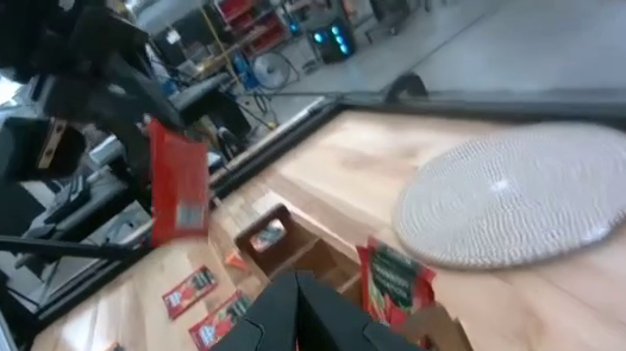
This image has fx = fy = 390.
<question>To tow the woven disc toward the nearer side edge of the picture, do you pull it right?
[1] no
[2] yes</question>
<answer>2</answer>
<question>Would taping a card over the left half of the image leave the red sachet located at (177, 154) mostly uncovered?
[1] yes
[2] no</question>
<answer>2</answer>
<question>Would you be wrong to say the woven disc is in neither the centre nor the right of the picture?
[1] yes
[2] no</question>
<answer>1</answer>
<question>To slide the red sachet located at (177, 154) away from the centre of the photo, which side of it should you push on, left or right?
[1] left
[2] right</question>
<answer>2</answer>
